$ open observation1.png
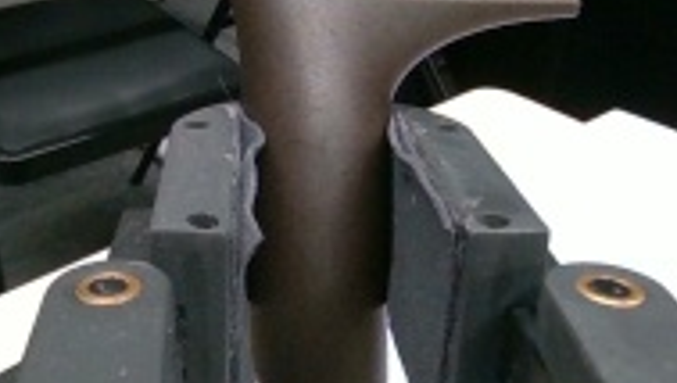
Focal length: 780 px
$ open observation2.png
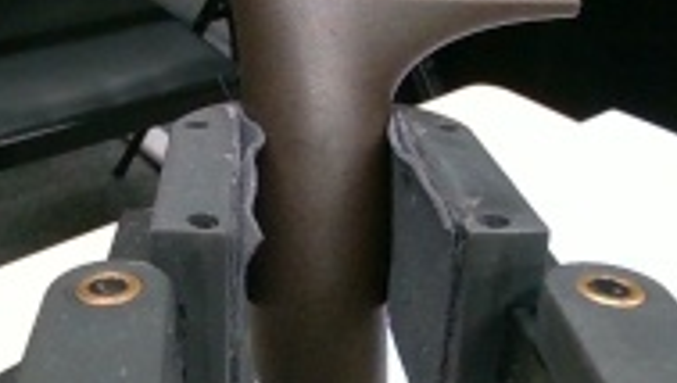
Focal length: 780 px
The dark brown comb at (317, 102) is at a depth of 10 cm.
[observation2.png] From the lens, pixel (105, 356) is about 6 cm away.
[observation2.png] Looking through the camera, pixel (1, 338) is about 32 cm away.
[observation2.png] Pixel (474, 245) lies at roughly 8 cm from the camera.
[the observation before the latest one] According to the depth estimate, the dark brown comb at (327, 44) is 10 cm from the camera.
